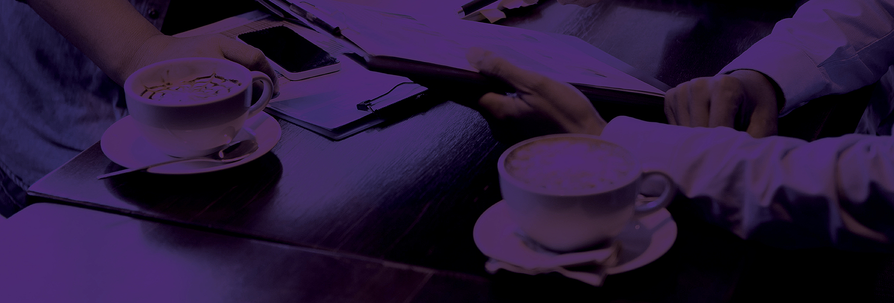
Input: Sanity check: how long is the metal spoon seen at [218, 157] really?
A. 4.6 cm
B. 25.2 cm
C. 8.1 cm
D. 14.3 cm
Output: D. 14.3 cm
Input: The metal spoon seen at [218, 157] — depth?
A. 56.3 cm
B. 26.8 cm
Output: A. 56.3 cm
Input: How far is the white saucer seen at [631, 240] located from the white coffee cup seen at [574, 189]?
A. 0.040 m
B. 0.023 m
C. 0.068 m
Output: C. 0.068 m
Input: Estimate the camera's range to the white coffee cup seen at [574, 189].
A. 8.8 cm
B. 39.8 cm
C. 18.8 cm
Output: B. 39.8 cm
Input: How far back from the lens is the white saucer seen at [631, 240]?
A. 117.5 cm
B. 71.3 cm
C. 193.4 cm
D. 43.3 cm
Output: D. 43.3 cm
